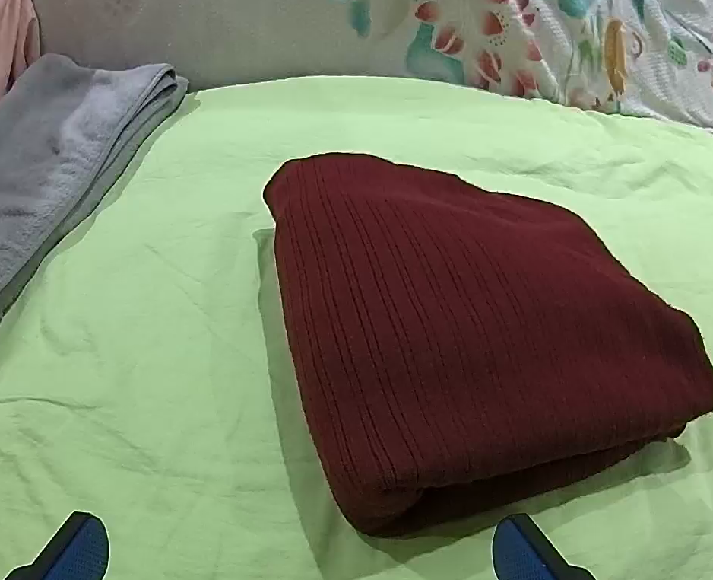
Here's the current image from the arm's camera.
Locate the green sheet with one point. Write NOT_FOUND for anything that's not in the picture.

158,419

Give the range difference of point 299,115 relative to the folded garment seen at 470,342. [metres] Just the number. Write NOT_FOUND for anything that's not in the picture.

0.327

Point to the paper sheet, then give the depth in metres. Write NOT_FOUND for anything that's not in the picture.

NOT_FOUND

